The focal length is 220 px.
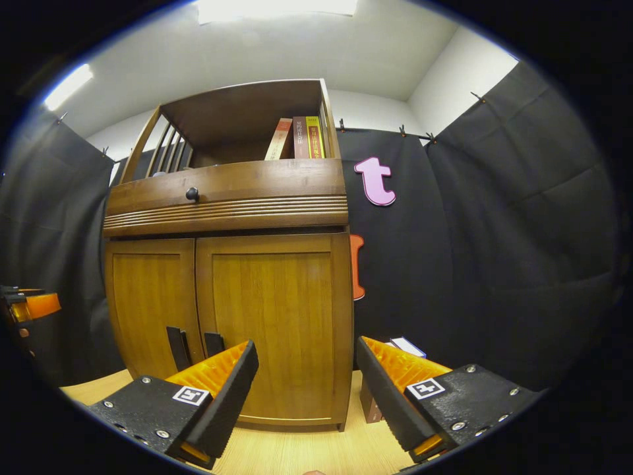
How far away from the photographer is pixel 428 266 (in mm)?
934

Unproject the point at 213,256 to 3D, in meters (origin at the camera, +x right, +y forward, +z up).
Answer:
(-0.191, 0.360, -0.039)

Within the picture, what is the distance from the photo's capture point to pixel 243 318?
34.4cm

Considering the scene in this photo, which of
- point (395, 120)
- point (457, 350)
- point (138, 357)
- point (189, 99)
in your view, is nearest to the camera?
point (138, 357)

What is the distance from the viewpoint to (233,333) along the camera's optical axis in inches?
13.24

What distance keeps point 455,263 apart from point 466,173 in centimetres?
53.2

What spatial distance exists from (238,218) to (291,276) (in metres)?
0.150

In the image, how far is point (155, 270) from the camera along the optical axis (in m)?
0.341

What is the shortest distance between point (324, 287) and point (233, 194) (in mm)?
258

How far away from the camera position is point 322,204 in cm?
37.8

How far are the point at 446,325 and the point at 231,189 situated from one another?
1142 mm

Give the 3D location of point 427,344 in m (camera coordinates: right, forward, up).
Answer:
(0.580, 0.837, -0.600)

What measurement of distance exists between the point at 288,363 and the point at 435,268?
0.886m

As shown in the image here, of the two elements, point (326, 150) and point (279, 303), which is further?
point (326, 150)

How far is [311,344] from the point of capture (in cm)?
34.0

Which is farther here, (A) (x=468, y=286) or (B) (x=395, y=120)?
(B) (x=395, y=120)

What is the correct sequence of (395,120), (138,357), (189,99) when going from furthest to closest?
(395,120), (189,99), (138,357)

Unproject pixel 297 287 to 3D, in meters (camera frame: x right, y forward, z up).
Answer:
(-0.032, 0.359, -0.100)

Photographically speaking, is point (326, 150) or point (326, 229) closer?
point (326, 229)

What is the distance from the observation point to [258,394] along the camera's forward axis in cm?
31.1

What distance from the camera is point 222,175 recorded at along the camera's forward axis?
382mm

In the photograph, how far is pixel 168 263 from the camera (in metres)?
0.347

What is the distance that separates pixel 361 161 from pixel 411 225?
47.5 cm
